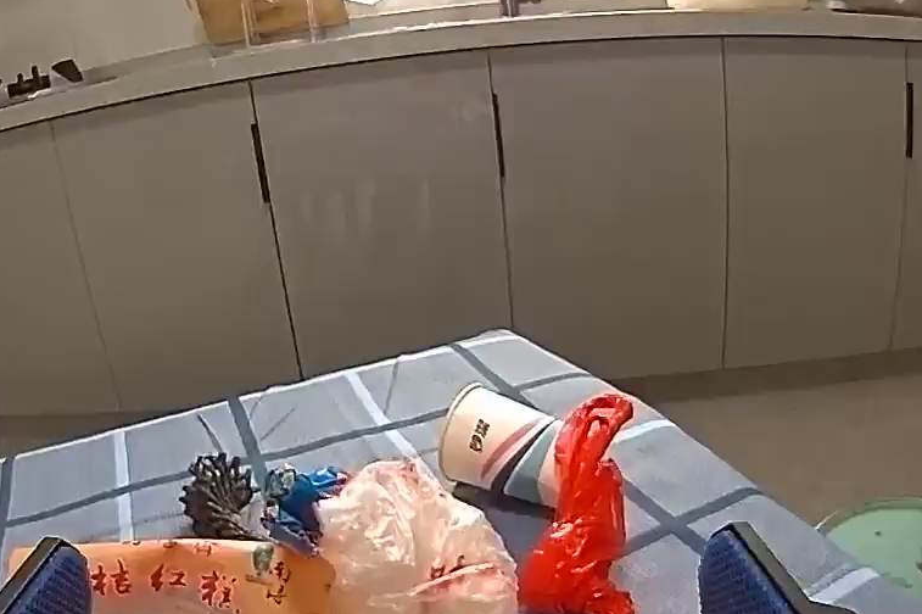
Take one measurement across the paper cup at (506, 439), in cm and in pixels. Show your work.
Real size ≈ 5.7 cm
Edges: (492, 490), (517, 403)
Size in pixels = √((517 - 492)² + (490 - 403)²) = 91 px
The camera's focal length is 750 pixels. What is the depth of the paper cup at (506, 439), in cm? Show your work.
Distance = focal length × real size / size in pixels = 750 × 5.7 / 91 = 47.0 cm
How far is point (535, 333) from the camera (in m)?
1.427
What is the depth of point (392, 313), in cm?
143.8
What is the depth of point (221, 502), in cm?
45.8
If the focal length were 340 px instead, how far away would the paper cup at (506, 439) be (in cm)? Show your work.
Distance = focal length × real size / size in pixels = 340 × 5.7 / 91 = 21.3 cm
